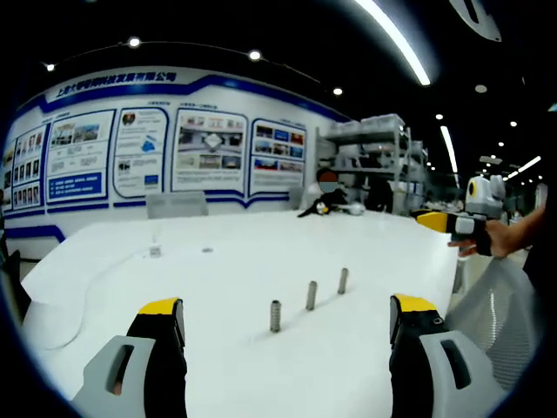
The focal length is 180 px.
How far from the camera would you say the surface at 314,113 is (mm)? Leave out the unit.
2848
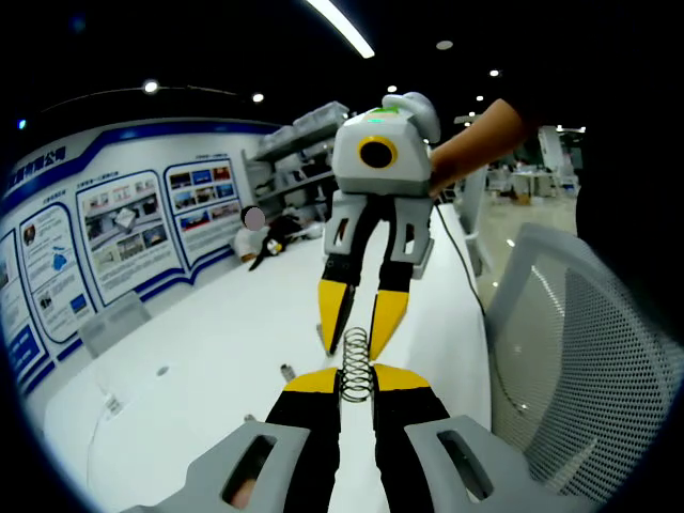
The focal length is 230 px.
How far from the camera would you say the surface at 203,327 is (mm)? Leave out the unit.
532
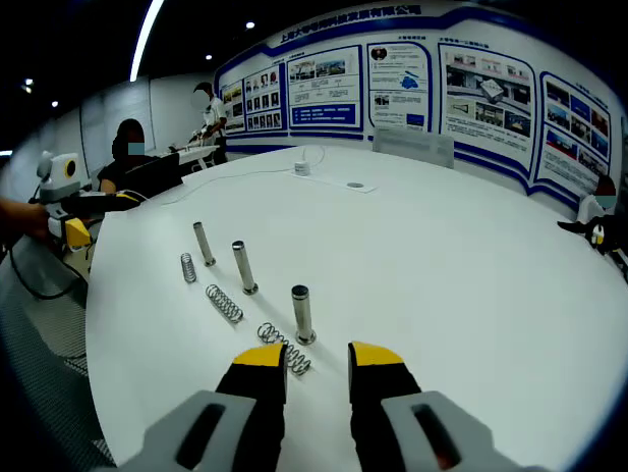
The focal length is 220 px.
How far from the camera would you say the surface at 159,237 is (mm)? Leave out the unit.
325
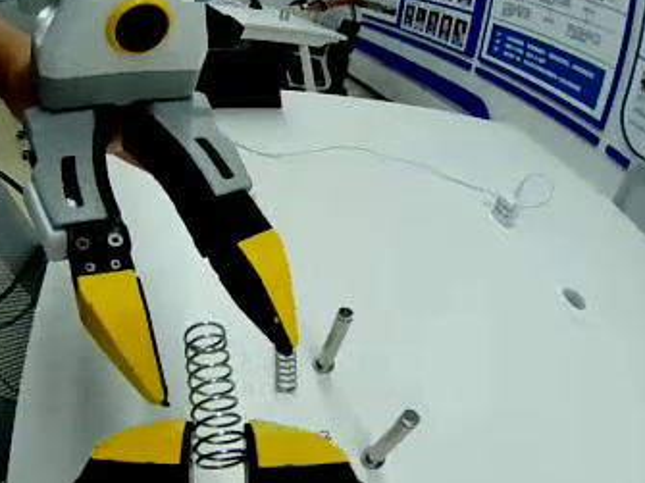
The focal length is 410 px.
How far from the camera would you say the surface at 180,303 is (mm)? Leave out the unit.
311
